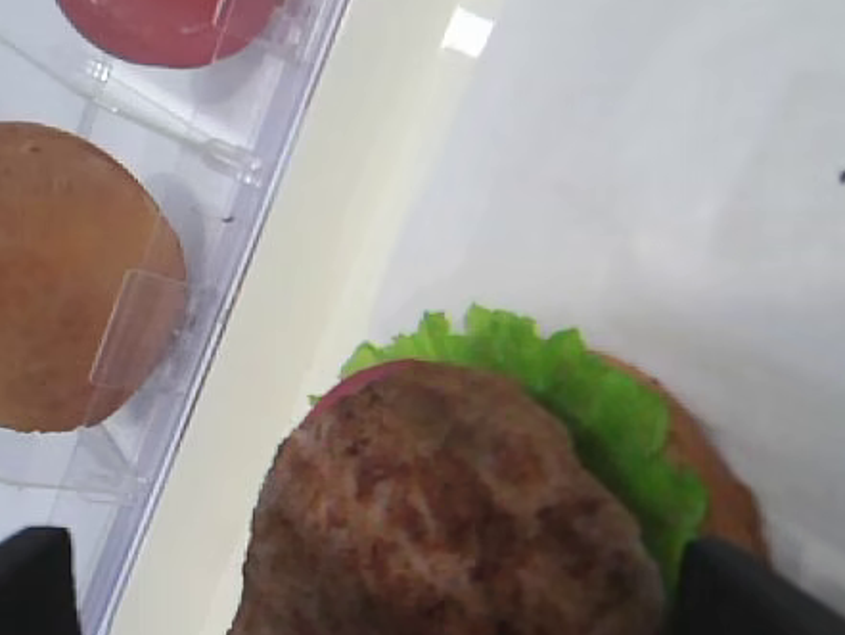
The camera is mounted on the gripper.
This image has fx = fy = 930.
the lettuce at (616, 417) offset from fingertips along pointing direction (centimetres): 3.1
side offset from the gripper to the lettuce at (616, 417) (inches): 1.4 right
